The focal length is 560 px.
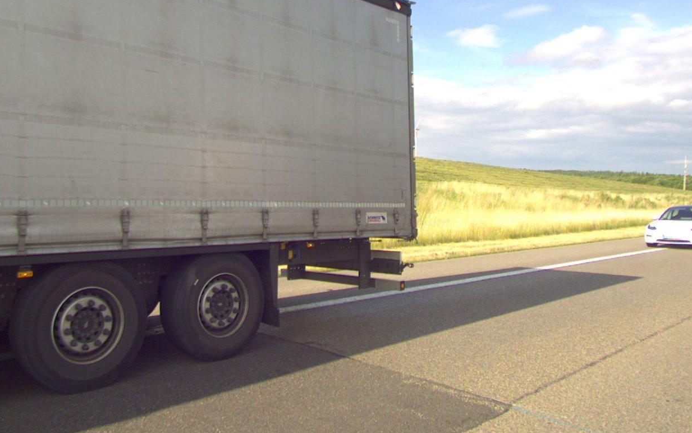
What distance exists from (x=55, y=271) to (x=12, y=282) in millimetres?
319

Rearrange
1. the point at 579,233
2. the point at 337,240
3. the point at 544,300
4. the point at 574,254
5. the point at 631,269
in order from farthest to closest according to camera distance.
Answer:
the point at 579,233
the point at 574,254
the point at 631,269
the point at 544,300
the point at 337,240

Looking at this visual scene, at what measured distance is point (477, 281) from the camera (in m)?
10.8

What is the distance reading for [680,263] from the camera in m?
14.6

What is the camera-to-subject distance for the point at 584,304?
8.62m

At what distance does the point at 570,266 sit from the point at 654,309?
18.1ft

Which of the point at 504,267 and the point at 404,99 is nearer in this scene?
the point at 404,99

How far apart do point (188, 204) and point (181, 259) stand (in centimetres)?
62

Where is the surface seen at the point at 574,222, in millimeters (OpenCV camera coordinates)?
(11500, 257, 30116)

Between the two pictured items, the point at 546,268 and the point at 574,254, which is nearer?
the point at 546,268

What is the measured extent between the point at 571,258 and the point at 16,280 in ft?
46.8

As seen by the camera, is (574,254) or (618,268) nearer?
(618,268)

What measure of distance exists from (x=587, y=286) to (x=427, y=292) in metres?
3.17

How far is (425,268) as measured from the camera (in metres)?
13.0

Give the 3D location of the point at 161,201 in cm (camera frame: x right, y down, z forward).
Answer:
(-156, -12, 457)

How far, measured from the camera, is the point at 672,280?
37.3ft

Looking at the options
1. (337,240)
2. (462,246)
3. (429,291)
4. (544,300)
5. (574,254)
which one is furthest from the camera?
(462,246)

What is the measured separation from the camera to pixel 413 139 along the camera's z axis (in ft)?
23.9

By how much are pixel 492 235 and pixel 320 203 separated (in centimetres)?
1900

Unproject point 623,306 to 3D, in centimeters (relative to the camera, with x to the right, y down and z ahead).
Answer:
(383, 121, 838)

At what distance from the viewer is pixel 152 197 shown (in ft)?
14.8

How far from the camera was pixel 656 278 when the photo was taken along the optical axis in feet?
38.4

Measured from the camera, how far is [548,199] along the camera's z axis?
186 feet
